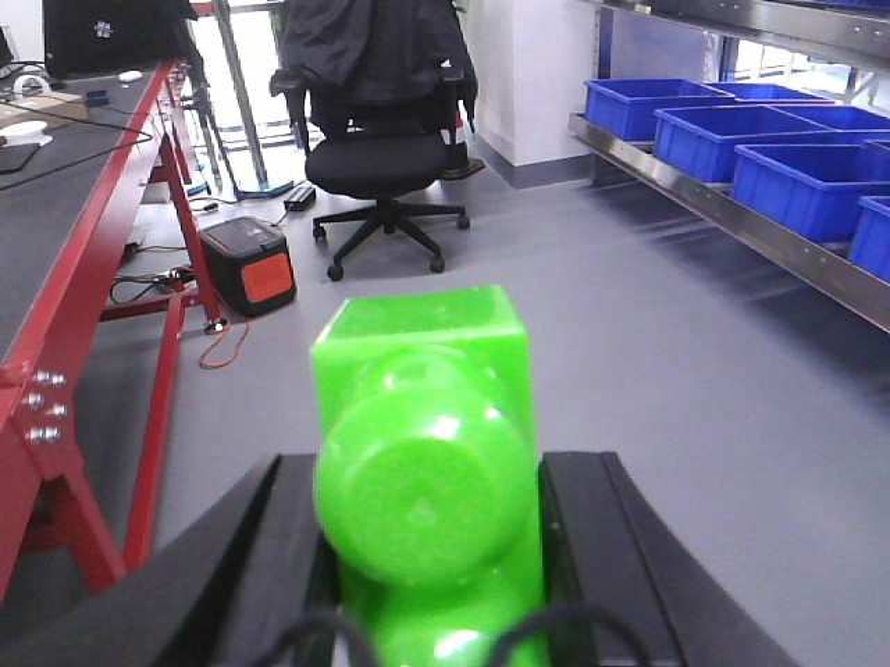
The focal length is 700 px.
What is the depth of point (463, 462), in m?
0.084
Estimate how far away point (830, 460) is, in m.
1.636
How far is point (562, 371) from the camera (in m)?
1.987
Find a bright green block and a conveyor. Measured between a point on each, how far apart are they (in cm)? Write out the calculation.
Bright green block: at (424, 416), depth: about 8.6 cm
Conveyor: at (56, 193), depth: about 130.8 cm
Difference in the image plane: about 72.0 cm
Depth difference = 130.8 - 8.6 = 122.2 cm
Straight-line distance = sqrt(difference in the image plane^2 + depth difference^2) = sqrt(72.0^2 + 122.2^2) = 141.8 cm
